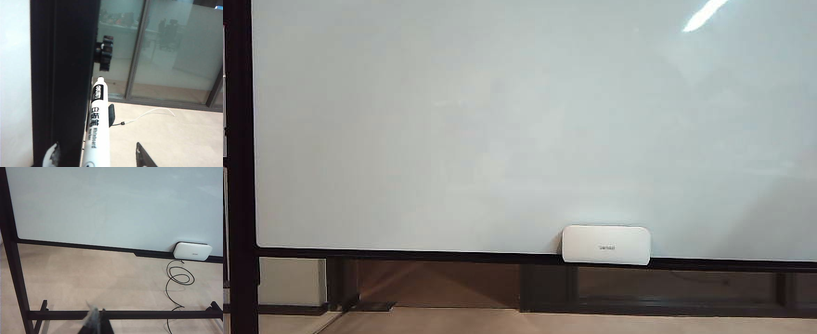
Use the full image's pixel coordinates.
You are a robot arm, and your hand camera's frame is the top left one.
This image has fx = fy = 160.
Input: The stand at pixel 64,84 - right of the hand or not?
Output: no
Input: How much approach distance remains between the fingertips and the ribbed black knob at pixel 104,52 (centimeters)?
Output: 2.3 centimeters
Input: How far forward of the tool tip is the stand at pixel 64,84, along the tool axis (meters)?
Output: 0.014 meters
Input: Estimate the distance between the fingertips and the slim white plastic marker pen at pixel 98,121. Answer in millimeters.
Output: 13 millimeters
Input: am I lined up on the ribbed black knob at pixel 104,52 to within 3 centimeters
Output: no
